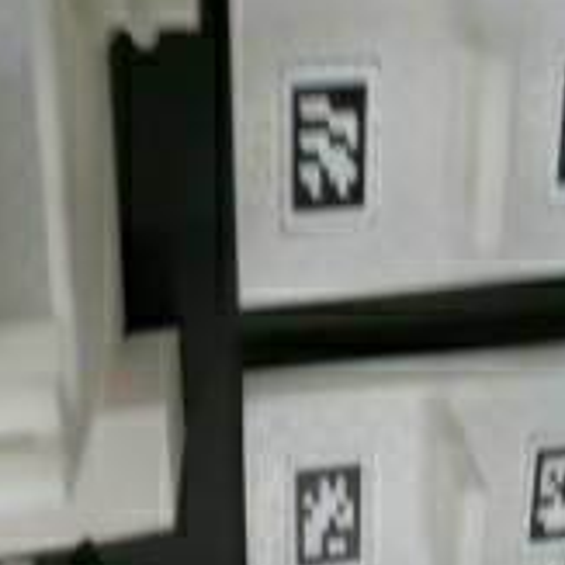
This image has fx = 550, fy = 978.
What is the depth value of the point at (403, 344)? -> 16.9 centimeters
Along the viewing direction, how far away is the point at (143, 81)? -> 15.0 centimeters
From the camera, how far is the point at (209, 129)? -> 15.4 centimeters
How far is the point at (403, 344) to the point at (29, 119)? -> 11.2 centimeters
